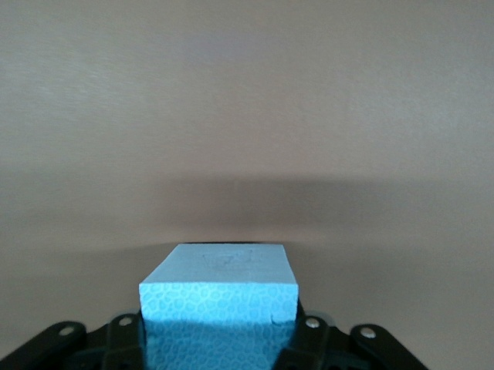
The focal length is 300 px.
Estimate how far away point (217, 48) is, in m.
0.163
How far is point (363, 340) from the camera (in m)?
0.103
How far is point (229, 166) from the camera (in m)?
0.173
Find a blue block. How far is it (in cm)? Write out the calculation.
Pixel: (218, 302)
Edge pixels: (141, 307), (296, 307)
Size in pixels = 296 - 141 = 155 px
True size ≈ 6.1 cm
Depth = focal length * true size / size in pixels = 300 * 6.1 / 155 = 11.8 cm
